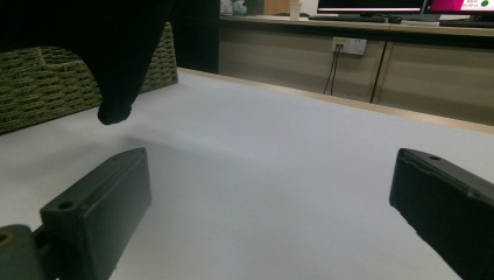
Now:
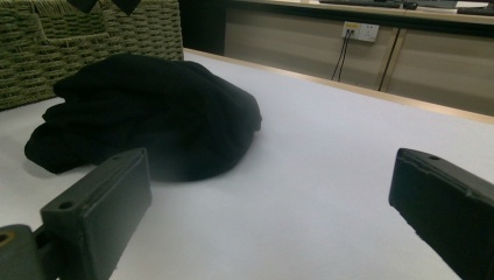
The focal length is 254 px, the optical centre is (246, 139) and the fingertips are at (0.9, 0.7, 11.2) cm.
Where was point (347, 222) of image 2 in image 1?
[345, 226]
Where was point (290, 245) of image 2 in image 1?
[287, 249]
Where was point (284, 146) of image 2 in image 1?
[280, 156]
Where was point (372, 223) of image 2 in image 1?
[369, 226]
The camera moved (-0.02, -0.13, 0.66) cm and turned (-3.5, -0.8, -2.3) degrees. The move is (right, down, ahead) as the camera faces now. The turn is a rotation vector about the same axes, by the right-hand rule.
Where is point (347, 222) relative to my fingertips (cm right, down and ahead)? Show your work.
Same point in image 1: (345, 226)
Lens distortion: small
Corrected for the turn = (345, 226) rotated by (3.5, 0.8, 2.3) degrees = (344, 213)
Parallax in y = 213 − 222 = -9 px, too small to triangulate
Depth by eye ≈ 18.8 cm
Right of the camera = (x − centre x) × depth / focal length = (347 − 246) × 18.8 / 254 = 7.5 cm
Down from the camera = (y − centre y) × depth / focal length = (222 − 139) × 18.8 / 254 = 6.1 cm
From the fingertips = (right, down, depth) − fingertips = (7.5, 6.1, 18.8) − (0.9, 0.7, 11.2) = (6.6, 5.4, 7.6) cm
Would the fingertips close on that exact spot? no
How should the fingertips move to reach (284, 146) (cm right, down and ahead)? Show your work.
Same point in image 1: (280, 156)
Lens distortion: small
Corrected for the turn = (280, 156) rotated by (3.5, 0.8, 2.3) degrees = (283, 142)
Parallax in y = 142 − 146 = -4 px, too small to triangulate
Depth by eye ≈ 27.2 cm
Right of the camera = (x − centre x) × depth / focal length = (284 − 246) × 27.2 / 254 = 4.1 cm
Down from the camera = (y − centre y) × depth / focal length = (146 − 139) × 27.2 / 254 = 0.7 cm
From the fingertips = (right, down, depth) − fingertips = (4.1, 0.7, 27.2) − (0.9, 0.7, 11.2) = (3.2, 0.0, 16.0) cm
Would the fingertips close on that exact spot? no
